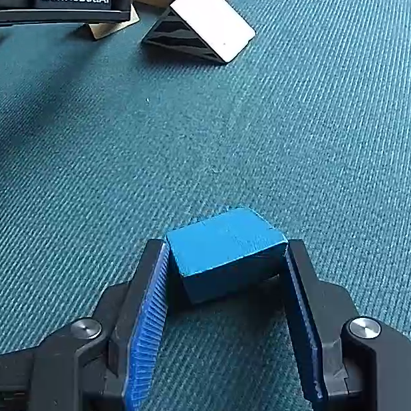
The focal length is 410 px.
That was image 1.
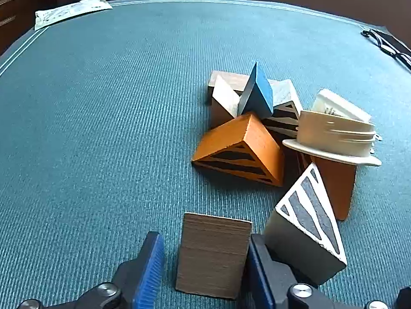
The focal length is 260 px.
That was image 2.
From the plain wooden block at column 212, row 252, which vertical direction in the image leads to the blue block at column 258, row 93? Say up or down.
Up
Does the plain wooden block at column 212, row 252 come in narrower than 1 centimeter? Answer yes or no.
No
